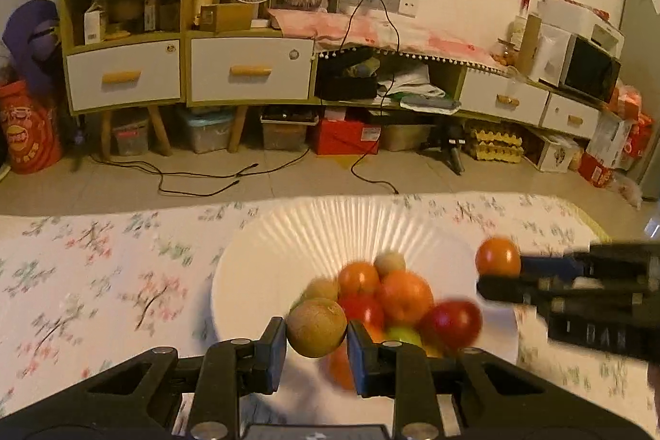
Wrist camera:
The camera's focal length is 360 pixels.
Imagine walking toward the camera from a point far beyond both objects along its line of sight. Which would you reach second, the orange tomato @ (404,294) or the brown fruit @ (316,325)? the brown fruit
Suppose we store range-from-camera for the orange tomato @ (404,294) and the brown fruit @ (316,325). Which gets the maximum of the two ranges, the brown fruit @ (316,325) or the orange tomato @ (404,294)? the orange tomato
